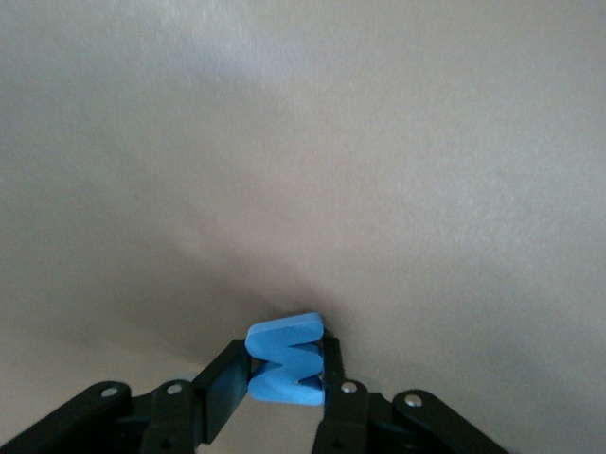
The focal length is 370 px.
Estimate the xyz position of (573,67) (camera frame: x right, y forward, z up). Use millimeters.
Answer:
(99, 134, 60)

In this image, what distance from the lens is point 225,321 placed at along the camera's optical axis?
15.5cm

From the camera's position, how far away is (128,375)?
161 millimetres

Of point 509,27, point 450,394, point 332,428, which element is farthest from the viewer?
point 450,394

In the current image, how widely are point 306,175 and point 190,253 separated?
57 millimetres

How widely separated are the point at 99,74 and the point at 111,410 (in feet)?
0.383

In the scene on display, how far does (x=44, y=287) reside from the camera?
15.3 centimetres

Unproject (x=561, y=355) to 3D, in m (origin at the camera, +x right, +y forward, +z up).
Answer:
(0.110, 0.157, -0.054)

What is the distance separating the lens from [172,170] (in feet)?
0.470

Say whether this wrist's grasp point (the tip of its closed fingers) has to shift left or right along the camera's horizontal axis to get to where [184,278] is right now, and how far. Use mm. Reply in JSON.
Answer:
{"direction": "left", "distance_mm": 40}

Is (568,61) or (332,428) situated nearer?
(332,428)

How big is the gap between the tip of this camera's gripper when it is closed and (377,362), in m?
0.042

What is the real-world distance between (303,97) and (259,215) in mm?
48

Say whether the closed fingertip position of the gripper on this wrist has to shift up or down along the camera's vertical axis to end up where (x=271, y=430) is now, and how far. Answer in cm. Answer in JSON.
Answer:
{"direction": "down", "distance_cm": 2.8}

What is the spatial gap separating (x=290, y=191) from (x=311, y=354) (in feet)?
0.211

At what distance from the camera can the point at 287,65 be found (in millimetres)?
135

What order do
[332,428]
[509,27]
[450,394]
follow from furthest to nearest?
1. [450,394]
2. [509,27]
3. [332,428]

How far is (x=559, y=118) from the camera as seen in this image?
13.8cm

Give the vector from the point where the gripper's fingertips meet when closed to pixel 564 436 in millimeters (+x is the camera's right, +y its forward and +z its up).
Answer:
(127, 0, -30)

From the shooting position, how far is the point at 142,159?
0.143m

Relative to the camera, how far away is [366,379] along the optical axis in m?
0.160

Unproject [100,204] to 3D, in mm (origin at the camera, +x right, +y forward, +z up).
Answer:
(-82, 146, 11)

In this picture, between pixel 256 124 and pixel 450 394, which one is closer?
pixel 256 124

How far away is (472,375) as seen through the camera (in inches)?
6.26

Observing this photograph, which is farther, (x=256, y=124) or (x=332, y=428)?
(x=256, y=124)

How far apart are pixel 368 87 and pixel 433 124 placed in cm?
2.8

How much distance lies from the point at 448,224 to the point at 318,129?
64 millimetres
